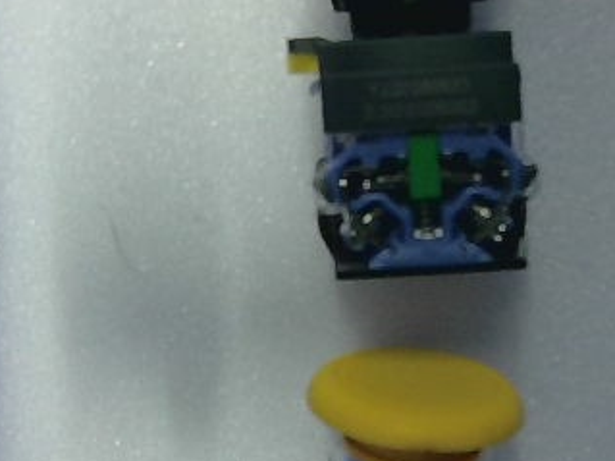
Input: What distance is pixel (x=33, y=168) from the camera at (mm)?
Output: about 192 mm
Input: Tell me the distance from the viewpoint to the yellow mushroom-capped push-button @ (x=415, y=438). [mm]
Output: about 152 mm
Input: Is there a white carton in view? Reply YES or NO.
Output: NO
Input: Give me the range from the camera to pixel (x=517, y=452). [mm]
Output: about 196 mm
